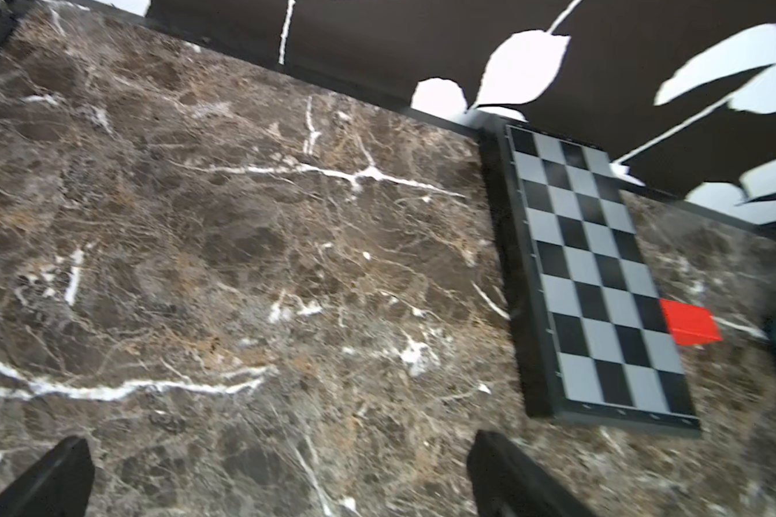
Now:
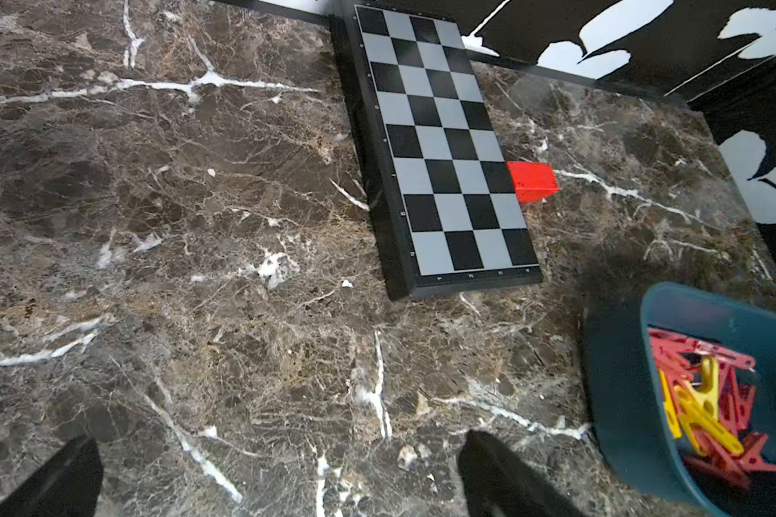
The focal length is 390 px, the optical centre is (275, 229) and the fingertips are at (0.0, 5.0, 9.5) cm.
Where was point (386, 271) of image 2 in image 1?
[525, 385]
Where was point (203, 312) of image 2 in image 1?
[351, 384]
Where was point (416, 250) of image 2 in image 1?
[563, 372]
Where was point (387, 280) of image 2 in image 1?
[525, 394]
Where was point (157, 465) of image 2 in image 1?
out of view
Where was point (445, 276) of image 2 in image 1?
[593, 407]
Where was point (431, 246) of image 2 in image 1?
[578, 371]
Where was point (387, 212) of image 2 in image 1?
[530, 326]
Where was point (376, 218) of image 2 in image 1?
[516, 329]
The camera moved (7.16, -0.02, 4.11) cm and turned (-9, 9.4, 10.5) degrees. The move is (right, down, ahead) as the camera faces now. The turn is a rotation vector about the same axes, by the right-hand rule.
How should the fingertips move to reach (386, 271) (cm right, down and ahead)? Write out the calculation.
Match in image 1: (525, 385)
Lens distortion: small
With the camera's turn undone = (525, 385) rotated by (9, -9.4, -10.5) degrees = (451, 272)
Parallax in x = 451 - 386 = 65 px
Pixels from centre = 451 - 275 = 176 px
Depth = (focal length × move right - pixels from centre × move ahead) / parallax = (390 × 7.16 - 176 × 4.11) / 65 = (2792.4 - 723.36) / 65 = 2069.04 / 65 = 31.8 cm
Right of the camera ≈ 9.1 cm
Down from the camera ≈ 3.2 cm
From the fingertips = (right, down, depth) - fingertips = (9.1, 3.2, 31.8) - (0.0, 5.0, 9.5) = (9.1, -1.8, 22.3) cm
Between the fingers? no
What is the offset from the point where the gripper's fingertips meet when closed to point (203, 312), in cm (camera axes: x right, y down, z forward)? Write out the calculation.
Match in image 1: (351, 384)
Lens distortion: small
With the camera's turn undone = (351, 384) rotated by (9, -9.4, -10.5) degrees = (304, 305)
Parallax in x = 304 - 203 = 101 px
Pixels from centre = 304 - 275 = 29 px
Depth = (focal length × move right - pixels from centre × move ahead) / parallax = (390 × 7.16 - 29 × 4.11) / 101 = (2792.4 - 119.19) / 101 = 2673.21 / 101 = 26.5 cm
Right of the camera ≈ -4.9 cm
Down from the camera ≈ 5.3 cm
From the fingertips = (right, down, depth) - fingertips = (-4.9, 5.3, 26.5) - (0.0, 5.0, 9.5) = (-4.9, 0.3, 17.0) cm
Between the fingers? no
